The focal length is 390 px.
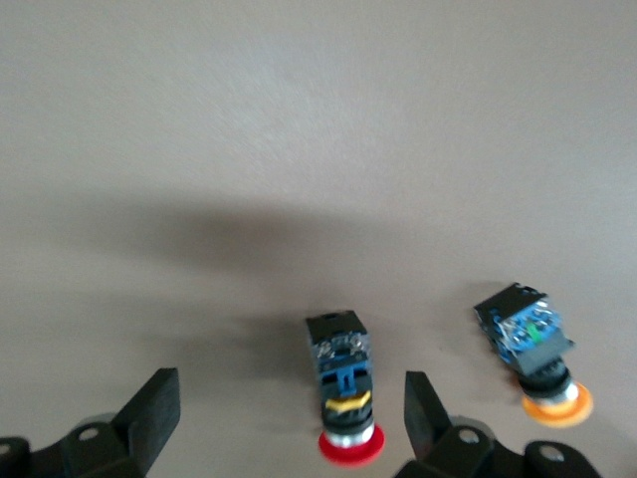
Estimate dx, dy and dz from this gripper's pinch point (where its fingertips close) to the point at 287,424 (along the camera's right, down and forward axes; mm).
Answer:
(-10, 54, 72)

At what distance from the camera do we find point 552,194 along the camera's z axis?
23.2 centimetres

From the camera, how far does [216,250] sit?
0.692 feet

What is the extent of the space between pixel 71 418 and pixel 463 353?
235 millimetres

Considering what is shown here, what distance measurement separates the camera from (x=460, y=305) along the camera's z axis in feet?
0.78

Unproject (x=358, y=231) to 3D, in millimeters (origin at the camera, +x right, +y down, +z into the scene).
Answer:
(22, -5, 220)

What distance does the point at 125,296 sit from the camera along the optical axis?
20.9 centimetres

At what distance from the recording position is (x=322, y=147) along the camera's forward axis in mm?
209

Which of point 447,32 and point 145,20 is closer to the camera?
point 145,20

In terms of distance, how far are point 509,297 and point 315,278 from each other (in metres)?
0.12

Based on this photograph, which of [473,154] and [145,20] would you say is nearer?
[145,20]

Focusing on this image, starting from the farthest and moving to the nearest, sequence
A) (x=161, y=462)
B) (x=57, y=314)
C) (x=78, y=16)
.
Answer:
(x=161, y=462) > (x=57, y=314) > (x=78, y=16)

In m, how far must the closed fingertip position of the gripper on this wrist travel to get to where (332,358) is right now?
0.04

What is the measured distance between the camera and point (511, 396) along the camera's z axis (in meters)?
0.25

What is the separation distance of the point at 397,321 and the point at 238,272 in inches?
3.91

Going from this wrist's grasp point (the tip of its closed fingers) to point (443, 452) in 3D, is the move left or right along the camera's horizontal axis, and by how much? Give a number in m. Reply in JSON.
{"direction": "right", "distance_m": 0.042}

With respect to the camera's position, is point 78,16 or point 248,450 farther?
point 248,450

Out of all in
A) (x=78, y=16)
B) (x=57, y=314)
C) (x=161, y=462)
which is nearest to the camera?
(x=78, y=16)

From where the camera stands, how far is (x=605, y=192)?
23.7 cm

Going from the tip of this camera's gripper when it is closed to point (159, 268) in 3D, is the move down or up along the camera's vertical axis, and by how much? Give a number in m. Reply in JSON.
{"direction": "up", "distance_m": 0.045}

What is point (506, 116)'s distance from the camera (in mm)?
220

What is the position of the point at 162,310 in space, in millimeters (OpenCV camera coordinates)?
(-88, 39, 213)

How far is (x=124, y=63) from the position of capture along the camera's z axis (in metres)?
0.19

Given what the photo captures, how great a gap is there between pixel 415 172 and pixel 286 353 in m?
0.13

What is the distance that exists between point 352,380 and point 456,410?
96 millimetres

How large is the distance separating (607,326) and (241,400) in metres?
0.24

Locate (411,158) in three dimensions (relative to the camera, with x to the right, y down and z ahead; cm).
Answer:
(5.1, -4.6, 21.7)
